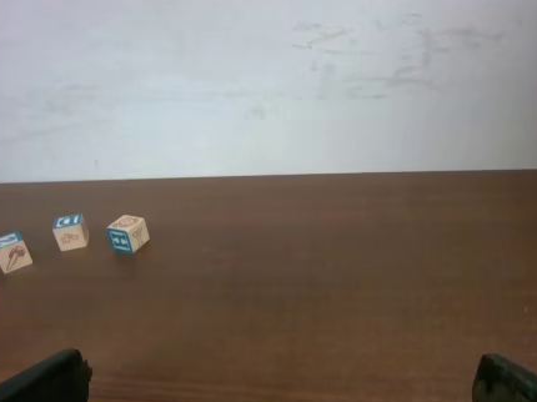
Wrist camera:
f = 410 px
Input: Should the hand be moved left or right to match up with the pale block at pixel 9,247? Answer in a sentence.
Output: Relative to the gripper, the pale block at pixel 9,247 is on the left.
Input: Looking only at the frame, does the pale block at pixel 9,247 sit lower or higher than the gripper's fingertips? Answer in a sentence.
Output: The pale block at pixel 9,247 is higher in the frame.
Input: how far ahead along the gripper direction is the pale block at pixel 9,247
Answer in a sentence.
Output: The fingertips would draw level with the pale block at pixel 9,247 after a forward move of 311mm.
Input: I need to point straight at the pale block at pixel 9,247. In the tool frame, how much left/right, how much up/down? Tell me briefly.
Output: The gripper should go 293mm to the left and 133mm down.
